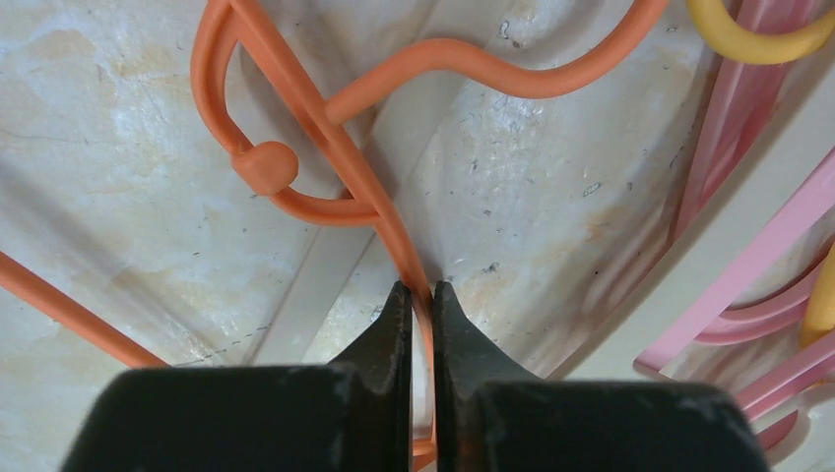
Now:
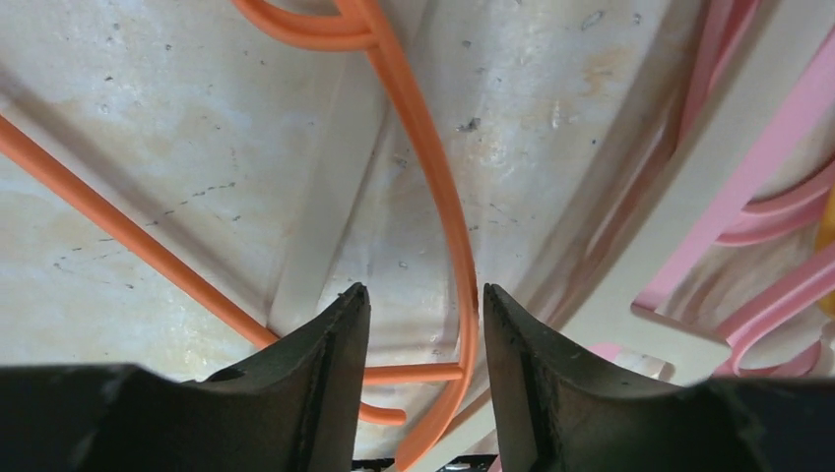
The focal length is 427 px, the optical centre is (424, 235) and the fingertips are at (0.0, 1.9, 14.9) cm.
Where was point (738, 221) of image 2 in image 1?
[716, 325]
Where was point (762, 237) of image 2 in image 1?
[744, 337]
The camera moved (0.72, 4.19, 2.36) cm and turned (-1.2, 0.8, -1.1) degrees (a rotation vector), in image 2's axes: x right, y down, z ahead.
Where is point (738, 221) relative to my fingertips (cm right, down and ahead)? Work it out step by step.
In image 1: (716, 325)
Lens distortion: small
With the camera's turn undone = (716, 325) rotated by (1.2, -0.8, 1.1) degrees = (704, 320)
Shift in y = 320 - 221 = 99 px
Pixels from centre = 320 - 235 = 85 px
Depth = (focal length · move down - pixels from centre · move ahead) / shift = (427 · 4.19 - 85 · 2.36) / 99 = (1789.13 - 200.6) / 99 = 1588.53 / 99 = 16.0 cm
Right of the camera ≈ 11.9 cm
Down from the camera ≈ -0.5 cm
From the fingertips = (right, down, depth) - fingertips = (11.9, -0.5, 16.0) - (0.0, 1.9, 14.9) = (11.9, -2.4, 1.1) cm
Would closing now pinch that exact spot? no
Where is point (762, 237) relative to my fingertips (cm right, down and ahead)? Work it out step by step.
In image 1: (744, 337)
Lens distortion: small
With the camera's turn undone = (744, 337) rotated by (1.2, -0.8, 1.1) degrees = (731, 333)
Shift in y = 333 - 237 = 96 px
Pixels from centre = 333 - 235 = 98 px
Depth = (focal length · move down - pixels from centre · move ahead) / shift = (427 · 4.19 - 98 · 2.36) / 96 = (1789.13 - 231.28) / 96 = 1557.85 / 96 = 16.2 cm
Right of the camera ≈ 13.0 cm
Down from the camera ≈ 0.1 cm
From the fingertips = (right, down, depth) - fingertips = (13.0, 0.1, 16.2) - (0.0, 1.9, 14.9) = (13.0, -1.8, 1.3) cm
Would closing now pinch that exact spot? no
